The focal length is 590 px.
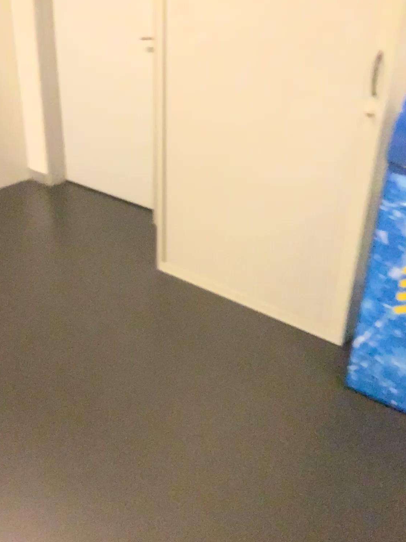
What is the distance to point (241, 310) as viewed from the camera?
2648 mm

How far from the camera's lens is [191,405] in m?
2.09

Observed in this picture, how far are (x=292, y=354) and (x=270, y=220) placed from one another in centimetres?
55

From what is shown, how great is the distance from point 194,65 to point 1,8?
1.71m

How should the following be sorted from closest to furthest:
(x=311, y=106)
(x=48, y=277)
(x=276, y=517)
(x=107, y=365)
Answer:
(x=276, y=517) → (x=311, y=106) → (x=107, y=365) → (x=48, y=277)

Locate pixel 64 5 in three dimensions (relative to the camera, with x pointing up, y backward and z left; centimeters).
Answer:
(157, -339, 82)

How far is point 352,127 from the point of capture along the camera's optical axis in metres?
2.05

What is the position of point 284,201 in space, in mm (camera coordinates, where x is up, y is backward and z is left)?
(279, -2348, -327)

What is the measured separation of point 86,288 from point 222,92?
110 cm

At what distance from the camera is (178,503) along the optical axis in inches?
68.2

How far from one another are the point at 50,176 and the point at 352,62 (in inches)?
99.0

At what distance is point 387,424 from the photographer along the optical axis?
206 centimetres

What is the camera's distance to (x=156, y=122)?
2.56 metres

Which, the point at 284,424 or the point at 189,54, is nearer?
the point at 284,424

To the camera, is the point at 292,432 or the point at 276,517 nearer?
the point at 276,517

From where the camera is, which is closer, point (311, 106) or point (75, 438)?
point (75, 438)

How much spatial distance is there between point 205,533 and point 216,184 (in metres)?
1.40

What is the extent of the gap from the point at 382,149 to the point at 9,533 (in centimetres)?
167

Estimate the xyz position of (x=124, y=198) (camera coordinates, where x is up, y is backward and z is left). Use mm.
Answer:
(454, -3667, 497)

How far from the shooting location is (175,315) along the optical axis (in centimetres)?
259

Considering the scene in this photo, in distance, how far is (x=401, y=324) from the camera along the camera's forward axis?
77.7 inches

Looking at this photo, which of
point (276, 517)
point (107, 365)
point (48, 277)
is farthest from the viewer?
point (48, 277)

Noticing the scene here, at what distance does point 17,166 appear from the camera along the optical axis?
3.89m
